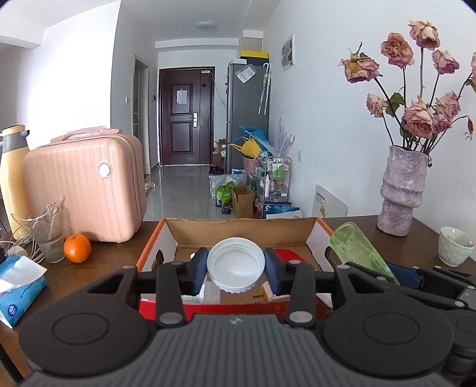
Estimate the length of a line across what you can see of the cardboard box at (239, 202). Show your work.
True size ≈ 21.4 cm
Edges: (232, 202), (253, 202)
Apparent size = 253 − 232 = 21 px
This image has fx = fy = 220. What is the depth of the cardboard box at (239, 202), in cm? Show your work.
Depth = focal length × true size / apparent size = 220 × 21.4 / 21 = 224.2 cm
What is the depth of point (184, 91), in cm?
416.3
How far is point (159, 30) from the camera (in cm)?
293.2
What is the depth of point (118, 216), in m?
0.418
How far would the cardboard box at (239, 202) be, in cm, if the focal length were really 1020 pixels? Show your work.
Depth = focal length × true size / apparent size = 1020 × 21.4 / 21 = 1039.4 cm
